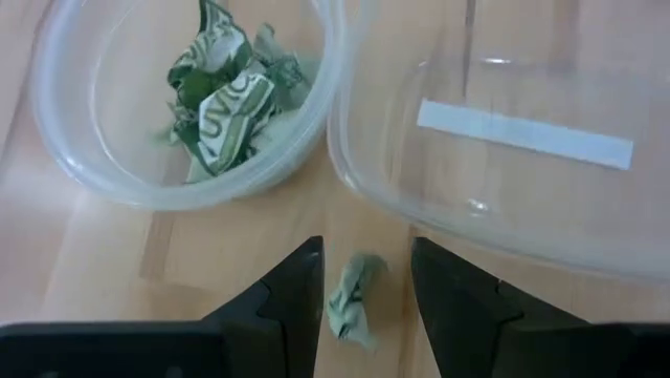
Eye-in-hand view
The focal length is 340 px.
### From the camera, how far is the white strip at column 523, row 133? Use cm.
17.5 cm.

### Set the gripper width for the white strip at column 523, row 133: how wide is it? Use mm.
15 mm.

